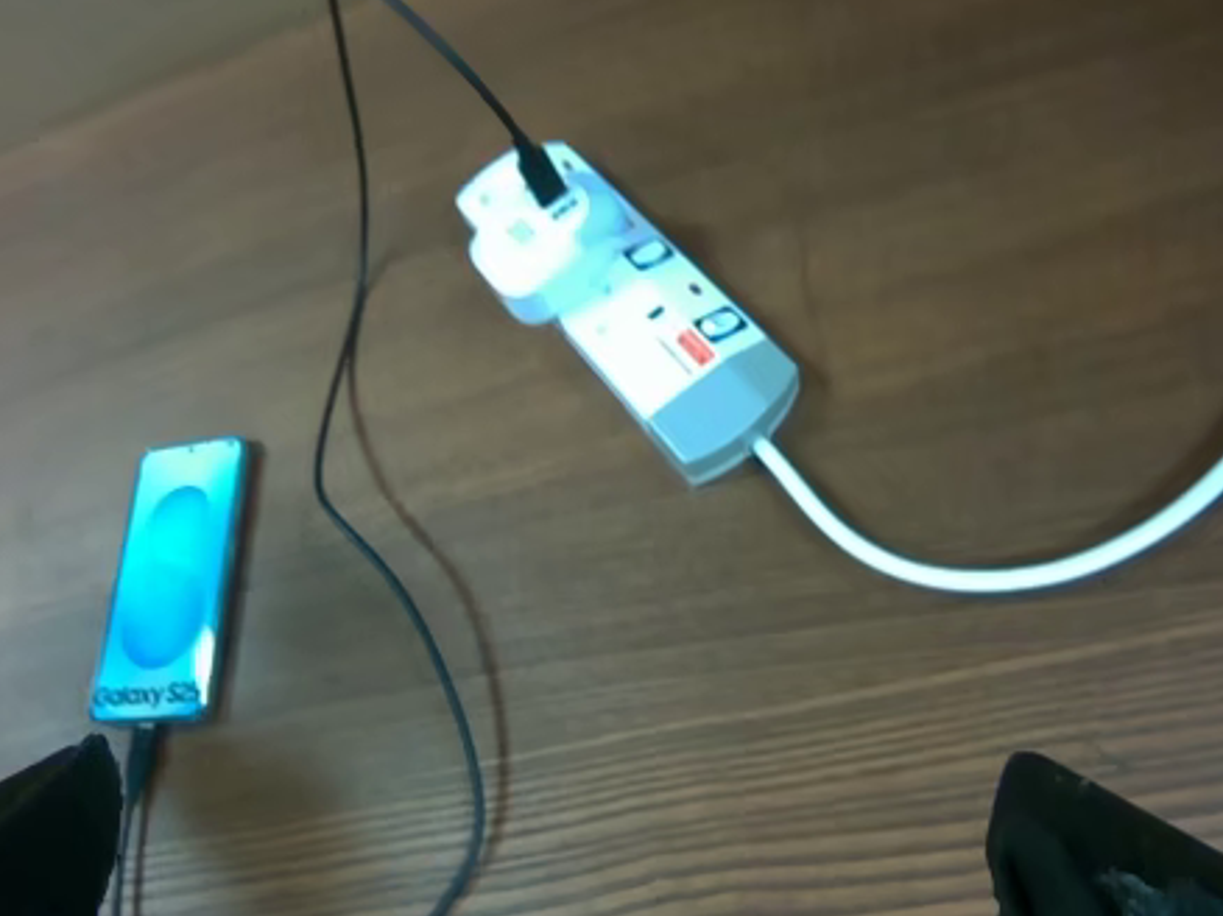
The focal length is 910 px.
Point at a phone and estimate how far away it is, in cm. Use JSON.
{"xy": [177, 565], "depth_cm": 45.2}
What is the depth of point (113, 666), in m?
0.440
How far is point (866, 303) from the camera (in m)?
0.403
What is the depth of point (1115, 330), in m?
0.363
